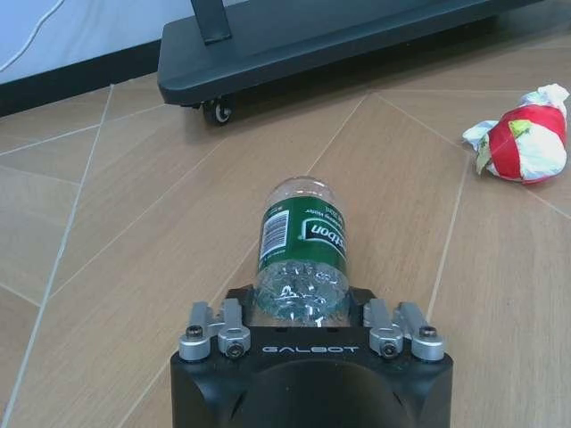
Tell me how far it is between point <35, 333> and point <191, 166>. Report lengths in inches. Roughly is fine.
9 inches

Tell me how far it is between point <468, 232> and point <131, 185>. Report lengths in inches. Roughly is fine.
14 inches

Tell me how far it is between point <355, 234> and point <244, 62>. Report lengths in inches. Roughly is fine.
10 inches

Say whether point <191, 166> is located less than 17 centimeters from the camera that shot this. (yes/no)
no

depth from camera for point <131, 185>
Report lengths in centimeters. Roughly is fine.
40 centimeters

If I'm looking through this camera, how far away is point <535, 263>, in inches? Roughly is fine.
9 inches

